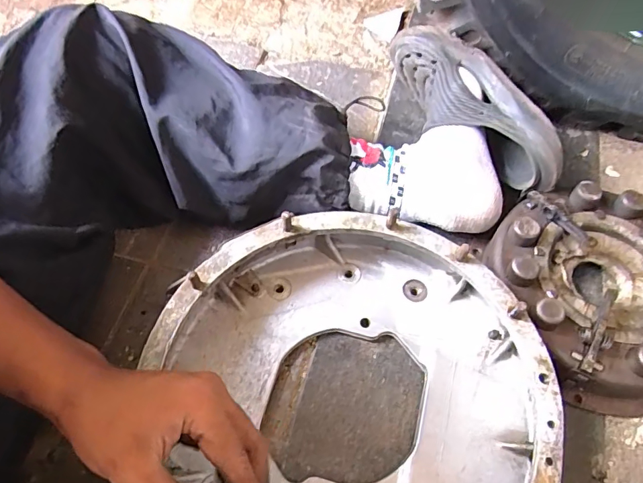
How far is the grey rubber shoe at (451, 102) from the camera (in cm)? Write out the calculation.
Opposite edges: (389, 50), (562, 163)
Actual span across the line of sight ~ 25.3 cm
Span in the image = sqrt((562 - 389)**2 + (163 - 50)**2) = 207 px
Focal length ~ 460 px
Depth = focal length * actual span / span in the image = 460 * 25.3 / 207 = 56.2 cm
